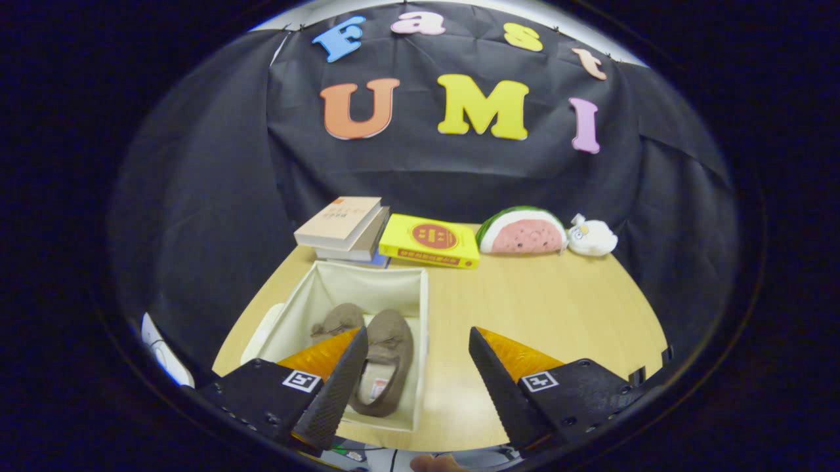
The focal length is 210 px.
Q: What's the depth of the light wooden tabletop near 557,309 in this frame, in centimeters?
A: 40.5 cm, roughly.
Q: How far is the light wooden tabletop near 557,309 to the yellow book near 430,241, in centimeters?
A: Somewhere around 38.3 cm.
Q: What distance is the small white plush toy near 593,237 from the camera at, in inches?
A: Looks like 21.0 in.
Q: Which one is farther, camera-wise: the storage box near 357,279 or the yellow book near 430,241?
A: The farther one is the yellow book.
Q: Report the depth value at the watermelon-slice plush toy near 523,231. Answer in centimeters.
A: Roughly 55.0 cm.
